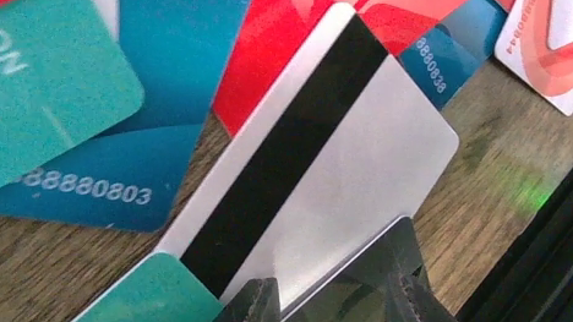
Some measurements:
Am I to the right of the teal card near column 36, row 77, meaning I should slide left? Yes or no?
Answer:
yes
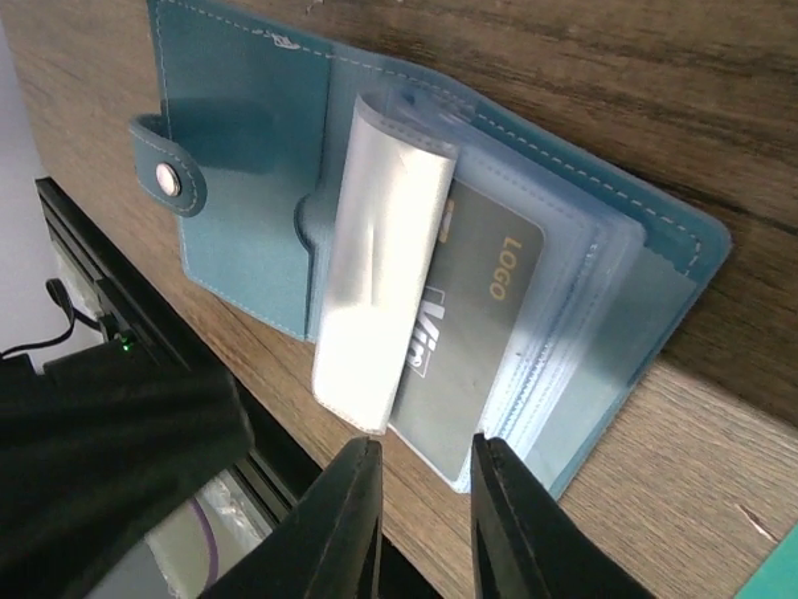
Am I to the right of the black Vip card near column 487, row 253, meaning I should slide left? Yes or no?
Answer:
no
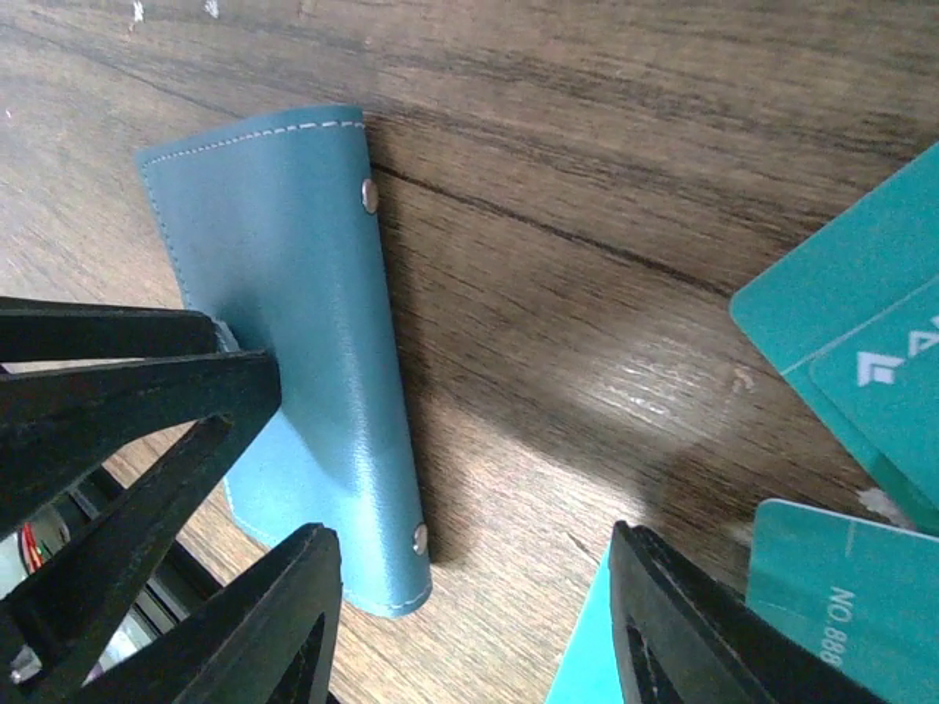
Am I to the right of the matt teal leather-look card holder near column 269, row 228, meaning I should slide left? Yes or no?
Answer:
yes
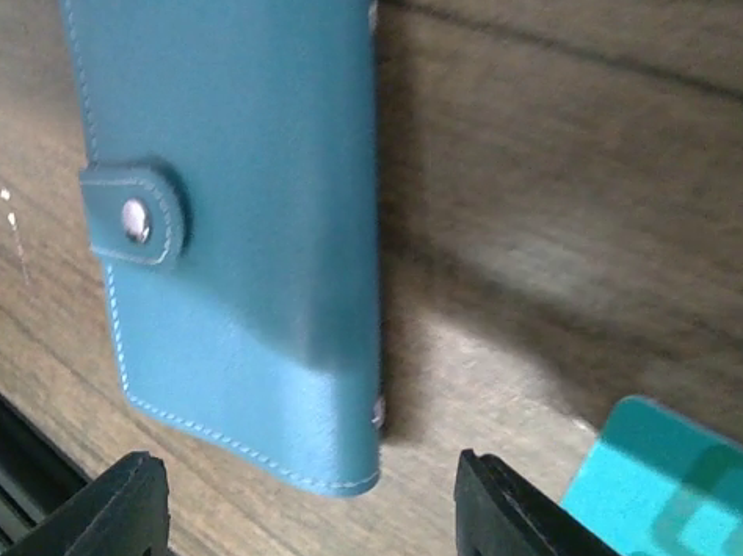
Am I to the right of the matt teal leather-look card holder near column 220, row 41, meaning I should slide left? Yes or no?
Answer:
yes
